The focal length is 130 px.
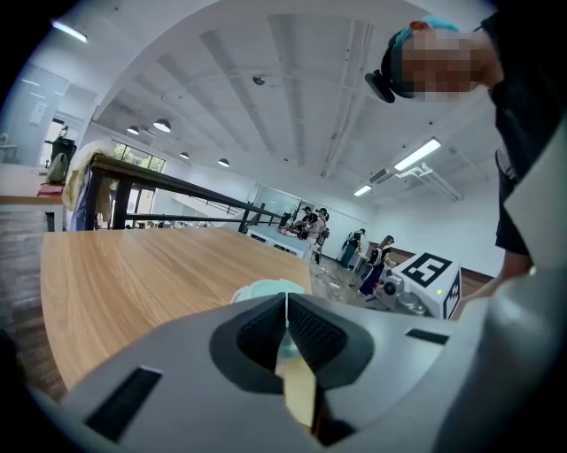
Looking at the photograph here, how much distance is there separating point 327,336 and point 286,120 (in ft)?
14.47

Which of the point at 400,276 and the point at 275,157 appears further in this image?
the point at 275,157

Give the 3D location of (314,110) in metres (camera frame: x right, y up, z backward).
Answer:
(0.706, 2.704, -2.432)

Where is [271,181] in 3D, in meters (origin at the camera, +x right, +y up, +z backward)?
(-0.549, 2.030, -5.669)

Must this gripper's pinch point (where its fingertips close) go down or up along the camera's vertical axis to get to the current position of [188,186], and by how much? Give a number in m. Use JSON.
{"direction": "up", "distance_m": 0.313}

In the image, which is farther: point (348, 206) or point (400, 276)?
point (348, 206)

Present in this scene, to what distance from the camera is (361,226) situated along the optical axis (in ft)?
18.34

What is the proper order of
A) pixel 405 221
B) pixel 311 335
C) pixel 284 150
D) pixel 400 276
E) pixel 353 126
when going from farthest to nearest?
pixel 284 150
pixel 405 221
pixel 353 126
pixel 400 276
pixel 311 335

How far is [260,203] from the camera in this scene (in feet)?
19.09

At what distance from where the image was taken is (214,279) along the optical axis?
0.39 metres

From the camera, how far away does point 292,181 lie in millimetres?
5651

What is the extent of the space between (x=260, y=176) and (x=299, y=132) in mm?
2706

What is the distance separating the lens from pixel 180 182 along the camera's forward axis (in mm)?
642

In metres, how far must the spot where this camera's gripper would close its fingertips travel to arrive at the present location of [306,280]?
0.63

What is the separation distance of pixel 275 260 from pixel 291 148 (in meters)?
4.90

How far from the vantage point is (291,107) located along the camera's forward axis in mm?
2460

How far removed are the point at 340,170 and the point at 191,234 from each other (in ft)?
16.70

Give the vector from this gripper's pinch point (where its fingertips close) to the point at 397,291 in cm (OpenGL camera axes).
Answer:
(13.1, -2.5, -1.6)

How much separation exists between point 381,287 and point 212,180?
6.71m

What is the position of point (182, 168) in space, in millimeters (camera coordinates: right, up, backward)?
(-5031, 2943, -5344)

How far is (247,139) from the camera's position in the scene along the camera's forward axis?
4630 mm

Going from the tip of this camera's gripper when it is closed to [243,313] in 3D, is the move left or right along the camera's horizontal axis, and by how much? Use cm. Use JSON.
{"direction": "left", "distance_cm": 3.2}

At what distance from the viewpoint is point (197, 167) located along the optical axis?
5408mm

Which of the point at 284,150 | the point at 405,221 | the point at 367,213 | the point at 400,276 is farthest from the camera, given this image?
the point at 367,213

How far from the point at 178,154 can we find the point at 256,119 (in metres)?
4.67

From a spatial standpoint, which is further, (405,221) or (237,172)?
(237,172)

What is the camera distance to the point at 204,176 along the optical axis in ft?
17.84
